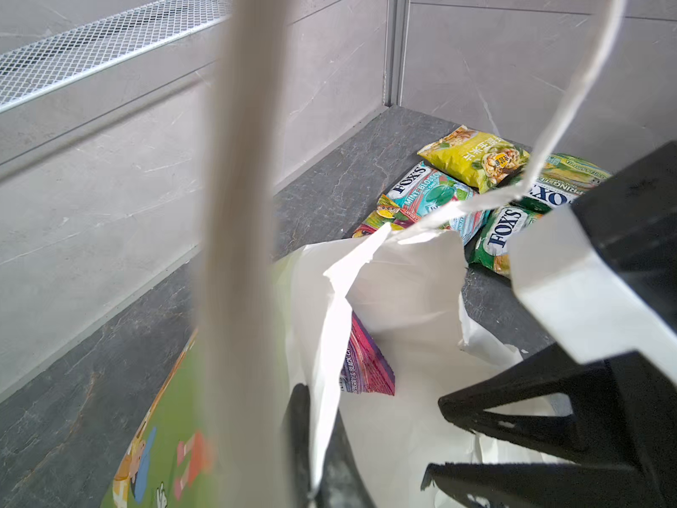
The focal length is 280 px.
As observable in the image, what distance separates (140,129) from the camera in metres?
0.350

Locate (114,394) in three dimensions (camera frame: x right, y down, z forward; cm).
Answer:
(-28.5, 16.6, 34.3)

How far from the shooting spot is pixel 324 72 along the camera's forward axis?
0.543m

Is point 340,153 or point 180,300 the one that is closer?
point 180,300

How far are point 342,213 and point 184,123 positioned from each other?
0.918 ft

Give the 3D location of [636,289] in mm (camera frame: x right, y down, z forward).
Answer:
(67, 7, 71)

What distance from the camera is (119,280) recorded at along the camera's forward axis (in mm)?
420

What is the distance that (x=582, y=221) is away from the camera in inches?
3.09

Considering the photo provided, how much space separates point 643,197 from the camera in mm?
68

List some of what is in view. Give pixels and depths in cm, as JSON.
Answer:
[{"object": "purple snack packet", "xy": [364, 365], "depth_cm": 26.2}]

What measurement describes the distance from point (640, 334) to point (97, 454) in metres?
0.460

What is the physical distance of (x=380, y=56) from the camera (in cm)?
64.5

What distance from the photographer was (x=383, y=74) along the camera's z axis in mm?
681

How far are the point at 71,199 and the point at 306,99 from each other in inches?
16.20

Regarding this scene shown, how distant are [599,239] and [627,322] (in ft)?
0.070

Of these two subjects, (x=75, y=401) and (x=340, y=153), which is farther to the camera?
(x=340, y=153)

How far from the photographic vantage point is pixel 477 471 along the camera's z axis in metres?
0.129

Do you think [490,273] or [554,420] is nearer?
[554,420]
